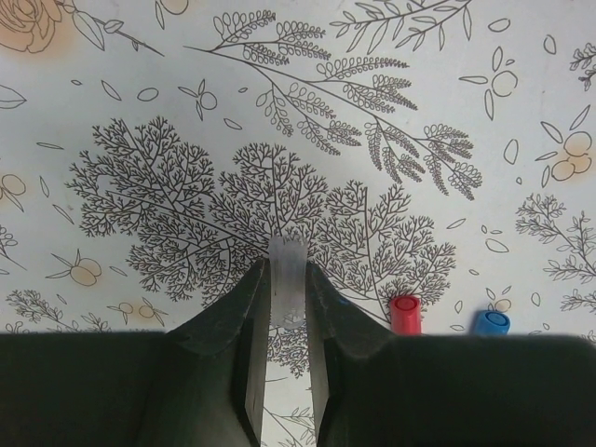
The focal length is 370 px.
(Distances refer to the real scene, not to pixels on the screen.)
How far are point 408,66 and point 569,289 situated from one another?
0.392 feet

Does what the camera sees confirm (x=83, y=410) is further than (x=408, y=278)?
No

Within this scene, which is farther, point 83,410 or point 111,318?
point 111,318

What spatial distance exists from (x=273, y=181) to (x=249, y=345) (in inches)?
2.98

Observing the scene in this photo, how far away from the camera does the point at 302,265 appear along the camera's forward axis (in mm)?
150

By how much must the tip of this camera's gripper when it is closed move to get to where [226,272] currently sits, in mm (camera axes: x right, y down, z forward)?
(-25, 1, 3)

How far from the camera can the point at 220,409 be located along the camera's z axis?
2.18 inches

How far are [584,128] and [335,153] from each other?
0.086 m

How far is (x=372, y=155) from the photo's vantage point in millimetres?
129

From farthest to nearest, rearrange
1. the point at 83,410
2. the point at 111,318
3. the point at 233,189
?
the point at 111,318, the point at 233,189, the point at 83,410

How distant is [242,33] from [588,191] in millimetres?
136

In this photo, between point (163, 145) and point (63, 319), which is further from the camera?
point (63, 319)

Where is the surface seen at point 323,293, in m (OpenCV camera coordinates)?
(0.009, 0.019, 0.105)

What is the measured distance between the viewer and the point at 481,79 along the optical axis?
11.8cm

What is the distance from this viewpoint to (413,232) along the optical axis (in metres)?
0.143

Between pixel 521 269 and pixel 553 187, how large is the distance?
0.119 feet

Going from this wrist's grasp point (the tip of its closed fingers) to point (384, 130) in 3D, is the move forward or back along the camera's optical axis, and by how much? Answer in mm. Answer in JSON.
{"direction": "back", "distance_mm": 24}

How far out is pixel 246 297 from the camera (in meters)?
0.102

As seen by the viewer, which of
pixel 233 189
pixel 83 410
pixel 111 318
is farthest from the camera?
pixel 111 318

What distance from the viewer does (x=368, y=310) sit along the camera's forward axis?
161 mm

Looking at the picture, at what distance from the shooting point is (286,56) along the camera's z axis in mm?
115

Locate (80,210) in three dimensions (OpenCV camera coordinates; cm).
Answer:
(-8.2, -0.6, 14.1)

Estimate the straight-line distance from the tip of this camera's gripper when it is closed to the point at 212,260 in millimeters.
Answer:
31

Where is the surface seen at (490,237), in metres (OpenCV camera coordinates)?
(0.079, 0.004, 0.144)

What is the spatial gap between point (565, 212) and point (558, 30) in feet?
0.216

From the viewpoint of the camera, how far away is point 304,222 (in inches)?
5.58

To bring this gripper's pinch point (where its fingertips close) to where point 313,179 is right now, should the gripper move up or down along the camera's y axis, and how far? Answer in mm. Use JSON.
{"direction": "up", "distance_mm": 35}
